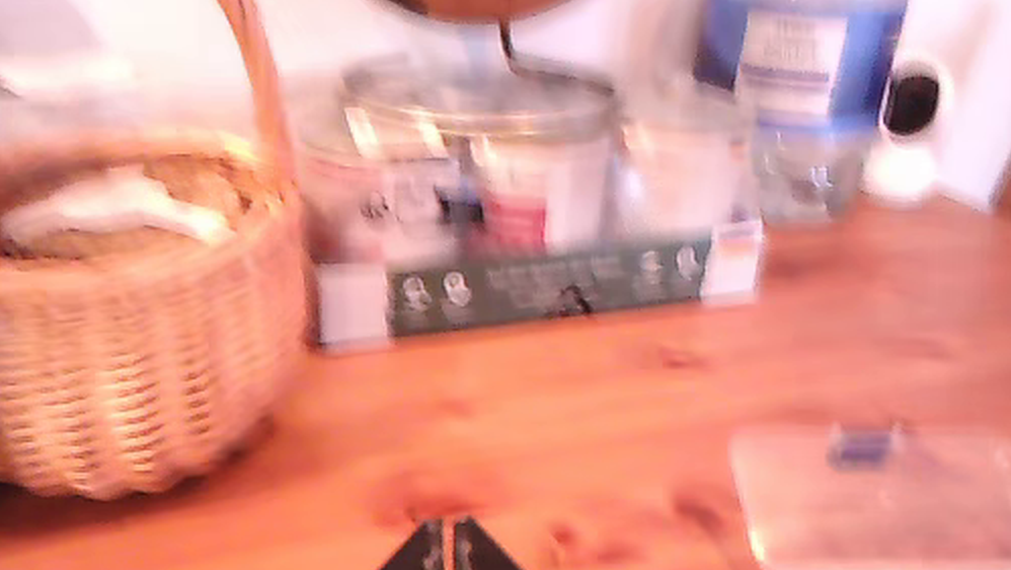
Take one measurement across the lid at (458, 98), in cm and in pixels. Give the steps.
Actual span ≈ 18.5 cm
Opposite edges: (348, 91), (615, 110)
Span in pixels = sqrt((615 - 348)^2 + (110 - 91)^2) = 268 px
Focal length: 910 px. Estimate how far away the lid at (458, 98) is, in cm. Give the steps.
Distance from the camera = focal length * actual span / span in pixels = 910 * 18.5 / 268 = 62.8 cm
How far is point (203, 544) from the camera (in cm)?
40.4
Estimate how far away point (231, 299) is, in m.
0.409
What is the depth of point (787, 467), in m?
0.430
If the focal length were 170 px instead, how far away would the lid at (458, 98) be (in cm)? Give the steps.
Distance from the camera = focal length * actual span / span in pixels = 170 * 18.5 / 268 = 11.7 cm
